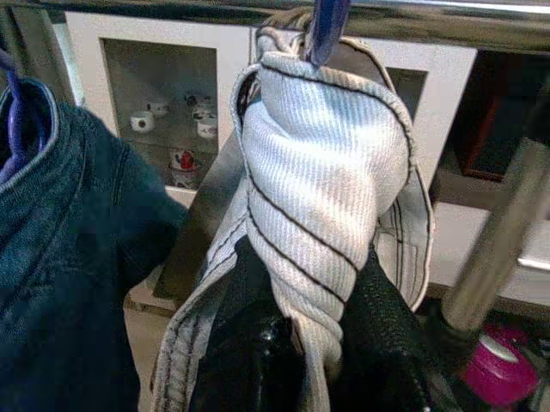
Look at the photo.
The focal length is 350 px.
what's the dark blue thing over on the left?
a denim-looking garment
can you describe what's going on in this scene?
clothes are hanging from a shiny metal rail, seen up close, with black gripper parts at the bottom of the view. behind them there's a white cabinet with glass panels and some cups on its shelves. a shiny pink object sits low down on the right.
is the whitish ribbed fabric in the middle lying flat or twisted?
it's twisted up into a spiral.
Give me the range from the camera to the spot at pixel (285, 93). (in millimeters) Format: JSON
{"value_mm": 63}
